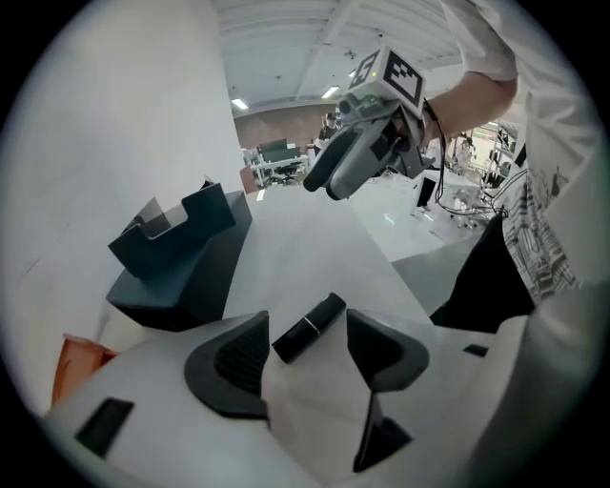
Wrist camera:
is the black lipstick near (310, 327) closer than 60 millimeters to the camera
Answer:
no
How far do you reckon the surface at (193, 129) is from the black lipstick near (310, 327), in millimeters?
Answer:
919 millimeters
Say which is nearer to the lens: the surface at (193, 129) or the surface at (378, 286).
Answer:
the surface at (378, 286)
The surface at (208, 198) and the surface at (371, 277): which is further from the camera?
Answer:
the surface at (371, 277)
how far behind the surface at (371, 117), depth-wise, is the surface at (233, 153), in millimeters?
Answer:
917 millimeters
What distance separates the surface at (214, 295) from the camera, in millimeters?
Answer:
135 millimeters
